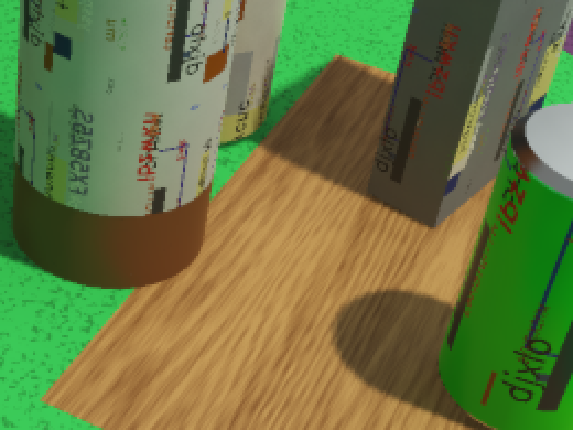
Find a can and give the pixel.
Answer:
(560, 267)

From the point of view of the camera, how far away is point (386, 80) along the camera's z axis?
2.338ft

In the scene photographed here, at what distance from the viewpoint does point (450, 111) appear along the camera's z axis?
1.877 ft

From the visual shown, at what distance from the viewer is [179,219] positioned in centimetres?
52.9

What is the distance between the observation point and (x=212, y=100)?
1.651 ft

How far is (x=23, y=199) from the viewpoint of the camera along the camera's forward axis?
53.0cm

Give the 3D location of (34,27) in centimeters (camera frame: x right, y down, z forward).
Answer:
(-9.7, -7.2, 47.7)

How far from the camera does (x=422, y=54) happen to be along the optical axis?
568 mm

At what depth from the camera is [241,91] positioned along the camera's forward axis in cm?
61.3

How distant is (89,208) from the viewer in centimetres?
51.0
